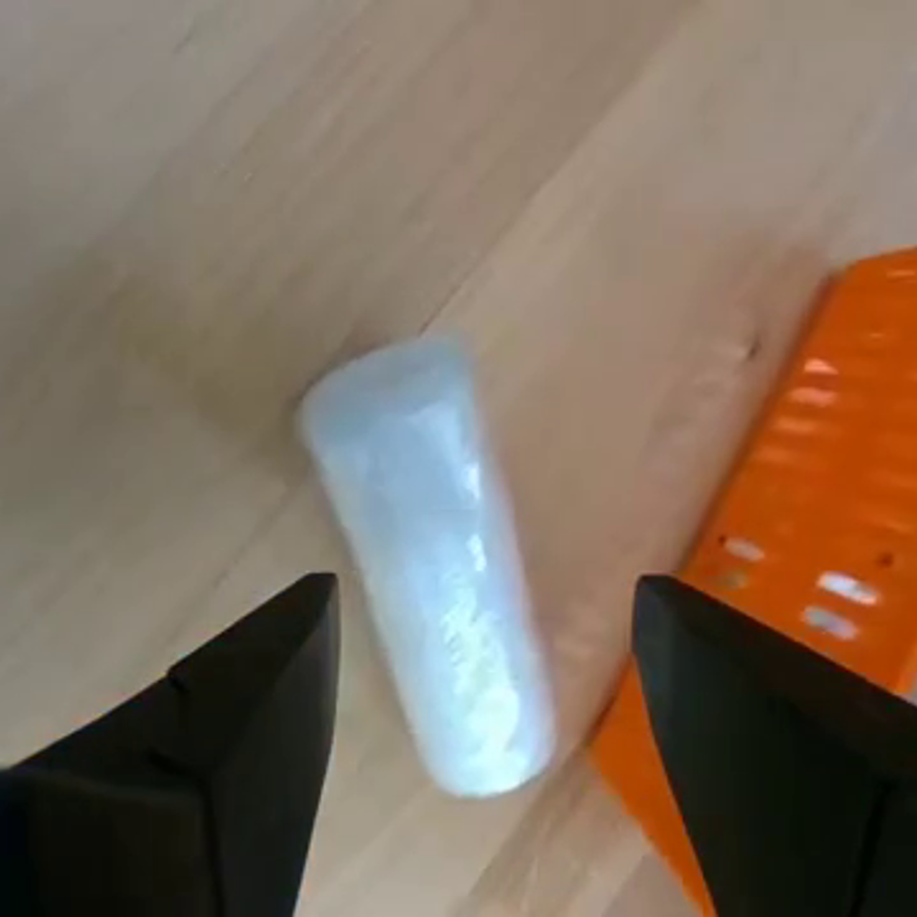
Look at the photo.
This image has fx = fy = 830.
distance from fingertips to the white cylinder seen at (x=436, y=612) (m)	0.06
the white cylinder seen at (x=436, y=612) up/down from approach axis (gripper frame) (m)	down by 0.03
